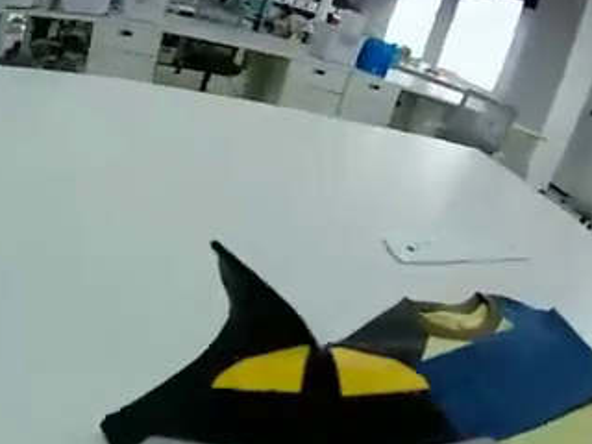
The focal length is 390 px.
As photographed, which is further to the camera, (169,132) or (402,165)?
(402,165)

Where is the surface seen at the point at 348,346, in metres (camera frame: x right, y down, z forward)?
(0.043, 0.106, 0.316)

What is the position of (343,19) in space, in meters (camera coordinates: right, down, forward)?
(0.303, -1.329, 2.311)

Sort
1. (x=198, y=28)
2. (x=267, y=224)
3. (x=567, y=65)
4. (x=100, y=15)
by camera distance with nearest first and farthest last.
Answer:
(x=267, y=224), (x=100, y=15), (x=198, y=28), (x=567, y=65)

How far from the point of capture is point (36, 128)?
1.607 ft

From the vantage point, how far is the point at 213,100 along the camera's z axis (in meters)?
0.832

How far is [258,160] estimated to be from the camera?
24.33 inches

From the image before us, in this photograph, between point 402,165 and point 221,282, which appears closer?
point 221,282

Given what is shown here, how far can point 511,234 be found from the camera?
64.8 cm

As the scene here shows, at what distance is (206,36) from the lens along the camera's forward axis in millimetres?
1998

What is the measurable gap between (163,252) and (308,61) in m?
2.139

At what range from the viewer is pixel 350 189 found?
2.027ft

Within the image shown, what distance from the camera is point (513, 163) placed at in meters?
3.746

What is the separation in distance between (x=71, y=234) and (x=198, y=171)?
224 millimetres

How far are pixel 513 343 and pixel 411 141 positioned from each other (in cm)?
75.1

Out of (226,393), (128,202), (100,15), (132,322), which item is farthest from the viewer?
(100,15)

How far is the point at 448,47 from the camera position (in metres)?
5.886

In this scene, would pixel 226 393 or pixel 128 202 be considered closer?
pixel 226 393

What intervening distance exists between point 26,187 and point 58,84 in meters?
0.445

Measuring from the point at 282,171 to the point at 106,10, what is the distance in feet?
6.209

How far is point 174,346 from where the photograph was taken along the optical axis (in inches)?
10.71

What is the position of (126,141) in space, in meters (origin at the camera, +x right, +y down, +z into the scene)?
(-0.256, -0.116, 0.539)

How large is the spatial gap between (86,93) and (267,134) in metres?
0.383
